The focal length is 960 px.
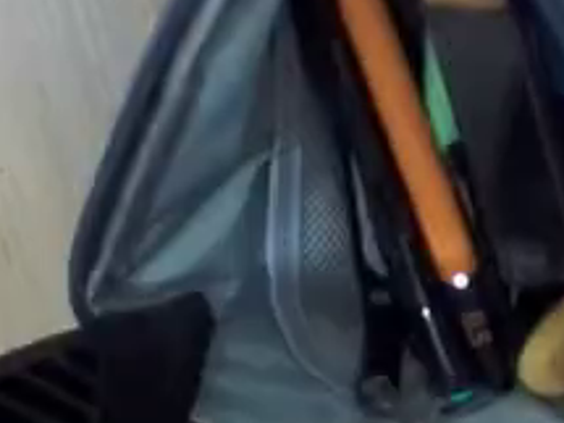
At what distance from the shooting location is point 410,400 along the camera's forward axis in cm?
23.5

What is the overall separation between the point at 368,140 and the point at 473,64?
0.103 feet

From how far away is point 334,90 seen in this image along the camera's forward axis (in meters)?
0.234

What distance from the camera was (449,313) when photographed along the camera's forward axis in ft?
0.762

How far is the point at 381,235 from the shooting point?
237mm

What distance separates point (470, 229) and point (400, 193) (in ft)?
0.064

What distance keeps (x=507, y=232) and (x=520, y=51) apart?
1.67 inches

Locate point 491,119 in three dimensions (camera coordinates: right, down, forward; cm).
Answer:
(4.9, -2.2, 22.1)

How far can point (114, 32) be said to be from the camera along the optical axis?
265mm

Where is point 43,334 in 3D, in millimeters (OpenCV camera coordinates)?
(-72, 38, 305)

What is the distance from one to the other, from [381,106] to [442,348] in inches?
2.40

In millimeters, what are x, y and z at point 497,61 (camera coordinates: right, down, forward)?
(50, -35, 219)

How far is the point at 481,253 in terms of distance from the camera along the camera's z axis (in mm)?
226

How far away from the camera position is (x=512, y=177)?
22.2cm

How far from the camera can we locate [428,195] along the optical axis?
22.8 cm

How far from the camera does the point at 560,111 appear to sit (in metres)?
0.216
